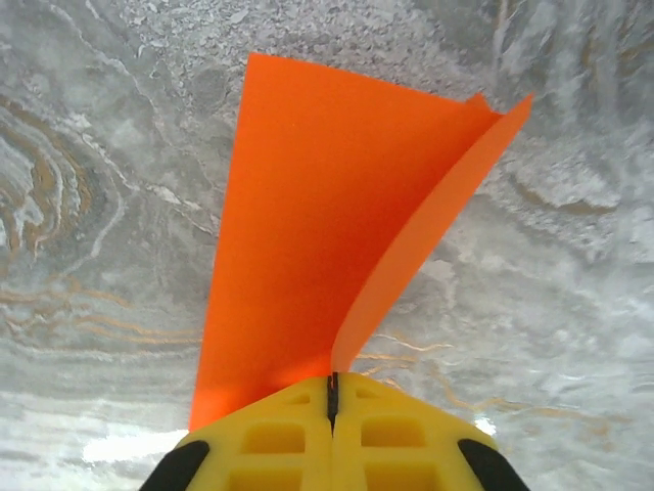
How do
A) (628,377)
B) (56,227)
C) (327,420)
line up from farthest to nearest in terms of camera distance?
1. (628,377)
2. (56,227)
3. (327,420)

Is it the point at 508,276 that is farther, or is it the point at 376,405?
the point at 508,276

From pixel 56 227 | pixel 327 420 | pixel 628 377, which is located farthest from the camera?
pixel 628 377

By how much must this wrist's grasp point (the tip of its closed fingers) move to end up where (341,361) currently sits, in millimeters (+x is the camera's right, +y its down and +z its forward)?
(3, 2, 36)

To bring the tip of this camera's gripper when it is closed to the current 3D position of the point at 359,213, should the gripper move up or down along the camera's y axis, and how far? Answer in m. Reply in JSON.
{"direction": "up", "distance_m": 0.046}

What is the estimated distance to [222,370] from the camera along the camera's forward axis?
0.127 metres

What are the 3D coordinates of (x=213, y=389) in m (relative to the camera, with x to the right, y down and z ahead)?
(-0.037, 0.046, 0.127)

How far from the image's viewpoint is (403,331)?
0.134 metres

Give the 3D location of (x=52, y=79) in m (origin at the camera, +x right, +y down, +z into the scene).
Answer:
(-0.082, -0.050, 0.118)

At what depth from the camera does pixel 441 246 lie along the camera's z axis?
5.22 inches

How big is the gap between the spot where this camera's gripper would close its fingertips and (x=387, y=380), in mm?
47

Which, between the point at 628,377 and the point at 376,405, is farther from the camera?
the point at 628,377

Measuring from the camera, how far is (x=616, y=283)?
0.139 metres

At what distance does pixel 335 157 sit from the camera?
0.125m

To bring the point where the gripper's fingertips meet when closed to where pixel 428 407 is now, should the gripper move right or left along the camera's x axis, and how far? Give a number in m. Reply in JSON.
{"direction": "right", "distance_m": 0.017}

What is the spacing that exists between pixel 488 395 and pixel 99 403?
0.130m

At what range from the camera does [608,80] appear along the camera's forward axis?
0.434 feet

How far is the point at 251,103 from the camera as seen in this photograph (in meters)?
0.122

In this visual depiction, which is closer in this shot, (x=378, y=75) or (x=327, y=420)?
(x=327, y=420)

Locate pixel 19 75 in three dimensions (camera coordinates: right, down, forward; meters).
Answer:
(-0.091, -0.051, 0.117)

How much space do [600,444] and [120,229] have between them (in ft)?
0.598

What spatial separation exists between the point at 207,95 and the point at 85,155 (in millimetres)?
42

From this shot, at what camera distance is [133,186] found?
12.3 centimetres

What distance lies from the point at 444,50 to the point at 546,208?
0.062 metres

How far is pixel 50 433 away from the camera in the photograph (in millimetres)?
127

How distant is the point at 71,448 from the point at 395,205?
0.431ft

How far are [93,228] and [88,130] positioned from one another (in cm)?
3.0
